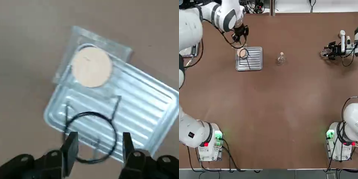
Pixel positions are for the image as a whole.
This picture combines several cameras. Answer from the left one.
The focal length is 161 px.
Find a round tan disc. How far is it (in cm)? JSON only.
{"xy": [90, 66], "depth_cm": 33.5}
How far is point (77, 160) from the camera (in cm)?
37.1
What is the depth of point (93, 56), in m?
0.333
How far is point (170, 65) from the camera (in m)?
0.350
